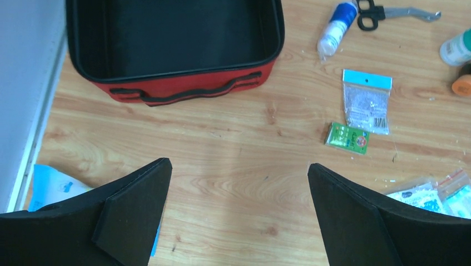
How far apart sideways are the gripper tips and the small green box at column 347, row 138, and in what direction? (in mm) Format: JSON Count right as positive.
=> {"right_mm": 153}
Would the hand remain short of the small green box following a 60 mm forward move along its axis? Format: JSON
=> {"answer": true}
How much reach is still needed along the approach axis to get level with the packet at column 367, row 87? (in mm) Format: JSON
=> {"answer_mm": 219}
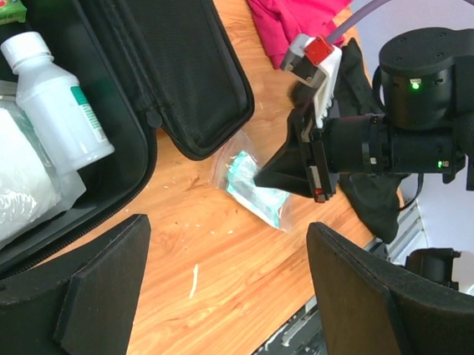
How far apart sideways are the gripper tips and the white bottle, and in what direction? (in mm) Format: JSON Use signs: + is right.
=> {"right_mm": -122}
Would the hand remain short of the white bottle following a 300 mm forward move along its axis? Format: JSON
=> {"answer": false}
